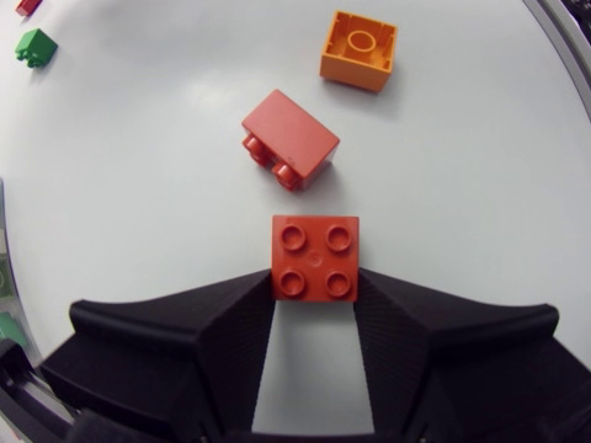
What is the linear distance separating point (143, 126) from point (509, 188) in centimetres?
20.4

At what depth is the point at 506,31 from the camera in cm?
12.6

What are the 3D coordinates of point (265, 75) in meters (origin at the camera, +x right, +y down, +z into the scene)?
(-0.016, -0.074, 0.127)

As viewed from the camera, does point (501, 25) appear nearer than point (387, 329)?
No

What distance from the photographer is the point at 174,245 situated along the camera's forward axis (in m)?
0.125

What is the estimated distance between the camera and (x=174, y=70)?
0.424 feet

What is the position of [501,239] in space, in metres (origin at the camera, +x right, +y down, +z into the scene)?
(0.110, 0.012, 0.120)

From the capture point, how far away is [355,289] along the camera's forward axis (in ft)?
0.328

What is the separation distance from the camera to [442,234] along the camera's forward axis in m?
0.122

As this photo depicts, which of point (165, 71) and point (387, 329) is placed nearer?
point (387, 329)

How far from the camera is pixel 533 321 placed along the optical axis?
0.118 feet

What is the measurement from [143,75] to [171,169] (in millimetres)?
65

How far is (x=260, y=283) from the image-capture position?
3.50 inches

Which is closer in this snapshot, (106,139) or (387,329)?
(387,329)

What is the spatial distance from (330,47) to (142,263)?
0.139 meters

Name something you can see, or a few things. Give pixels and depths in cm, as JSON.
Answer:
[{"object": "orange brick", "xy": [360, 49], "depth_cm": 10.6}, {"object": "red brick", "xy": [315, 257], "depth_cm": 10.1}]

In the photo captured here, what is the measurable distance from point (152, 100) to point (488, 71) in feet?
0.662

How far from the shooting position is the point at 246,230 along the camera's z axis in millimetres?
124
